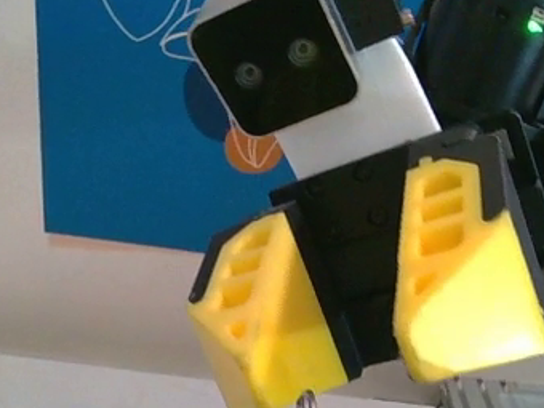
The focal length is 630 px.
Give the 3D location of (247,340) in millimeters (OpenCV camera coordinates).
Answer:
(-6, 32, 145)

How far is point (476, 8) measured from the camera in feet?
0.805

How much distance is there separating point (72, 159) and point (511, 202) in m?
0.616

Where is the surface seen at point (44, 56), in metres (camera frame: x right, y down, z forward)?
(-0.232, -0.149, 0.658)

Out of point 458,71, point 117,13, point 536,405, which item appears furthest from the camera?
point 536,405

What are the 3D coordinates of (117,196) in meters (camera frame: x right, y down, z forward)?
(-0.171, -0.008, 0.708)

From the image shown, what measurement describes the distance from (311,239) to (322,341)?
35 mm

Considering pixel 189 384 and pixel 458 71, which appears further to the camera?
pixel 189 384

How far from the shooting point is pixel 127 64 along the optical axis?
656 millimetres

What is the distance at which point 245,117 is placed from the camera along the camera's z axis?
202mm

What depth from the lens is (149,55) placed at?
25.64 inches

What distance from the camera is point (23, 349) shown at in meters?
0.787

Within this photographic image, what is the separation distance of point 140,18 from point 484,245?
22.42 inches

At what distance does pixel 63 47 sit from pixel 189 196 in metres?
0.198

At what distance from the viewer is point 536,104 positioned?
256mm

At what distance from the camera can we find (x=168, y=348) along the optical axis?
0.774 meters

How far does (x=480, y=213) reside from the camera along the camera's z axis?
0.141 meters

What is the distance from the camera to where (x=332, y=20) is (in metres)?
0.181

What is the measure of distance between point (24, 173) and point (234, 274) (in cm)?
59.0

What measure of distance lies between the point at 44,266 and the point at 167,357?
18.5 centimetres

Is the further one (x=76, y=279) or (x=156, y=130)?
(x=76, y=279)

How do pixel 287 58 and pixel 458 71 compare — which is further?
pixel 458 71

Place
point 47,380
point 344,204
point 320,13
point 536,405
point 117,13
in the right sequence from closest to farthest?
1. point 320,13
2. point 344,204
3. point 117,13
4. point 47,380
5. point 536,405
